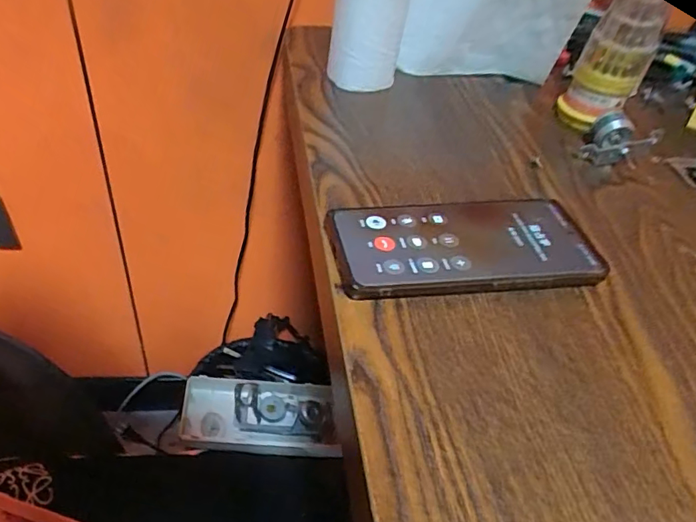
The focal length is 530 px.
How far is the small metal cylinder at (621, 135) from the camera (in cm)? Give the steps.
Edge pixels: (600, 117), (655, 144)
Actual span across the line of sight ≈ 4.7 cm
Apparent span = √((655 − 600)² + (144 − 117)²) = 61 px
Distance from the camera = focal length × actual span ÷ apparent span = 530 × 4.7 ÷ 61 = 40.8 cm
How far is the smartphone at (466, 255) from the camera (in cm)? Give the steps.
Edge pixels: (333, 255), (589, 241)
Actual span across the line of sight ≈ 15.5 cm
Apparent span = √((589 − 333)² + (255 − 241)²) = 256 px
Distance from the camera = focal length × actual span ÷ apparent span = 530 × 15.5 ÷ 256 = 32.1 cm
